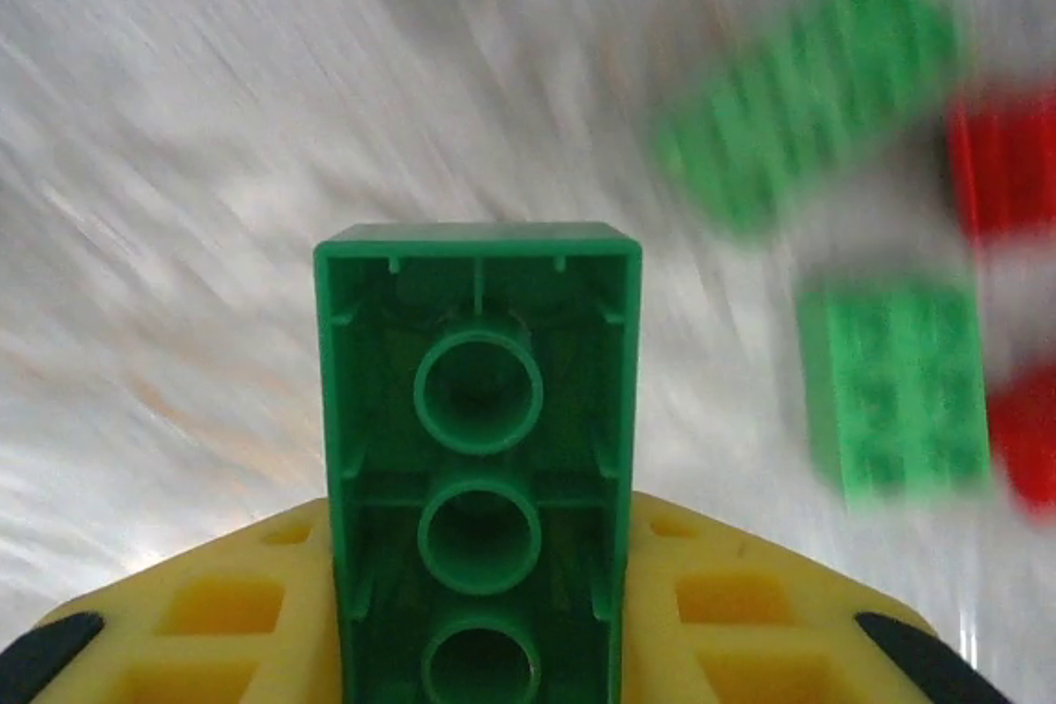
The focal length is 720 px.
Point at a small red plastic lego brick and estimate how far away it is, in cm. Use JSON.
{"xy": [1001, 133], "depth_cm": 15.1}
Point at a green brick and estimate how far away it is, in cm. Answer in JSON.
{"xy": [891, 346], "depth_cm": 15.5}
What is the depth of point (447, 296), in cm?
7.8
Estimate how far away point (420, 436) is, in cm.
7.9
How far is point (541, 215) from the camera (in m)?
0.177
